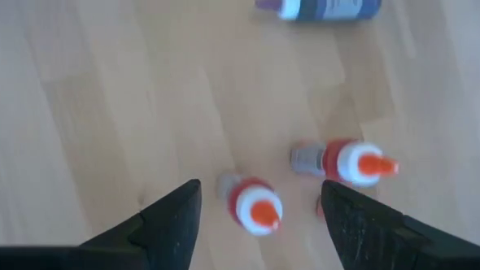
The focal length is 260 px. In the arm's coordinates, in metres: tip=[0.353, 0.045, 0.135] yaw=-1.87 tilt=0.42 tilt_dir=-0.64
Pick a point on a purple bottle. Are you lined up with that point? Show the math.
Purple bottle: at (355, 11)
Where the gripper would land: (222, 170)
Offset right in the picture ≈ 0.124 m
Offset up in the picture ≈ 0.152 m
Picture right, in the arm's axes = (cos(yaw), sin(yaw)) = (cos(-1.87), sin(-1.87)) = (-0.295, -0.956)
Picture up, in the arm's axes = (-sin(yaw), cos(yaw)) = (0.956, -0.295)
Move = offset right · picture right + offset up · picture up = 0.124 · (-0.295, -0.956) + 0.152 · (0.956, -0.295) = (0.109, -0.163) m
New position = tip + move = (0.353, 0.045) + (0.109, -0.163) = (0.462, -0.118) m
Distance to move = √(0.109² + (-0.163)²) = 0.196 m
Lined up (within 0.02 m)? 0.196 ≥ 0.02, so no
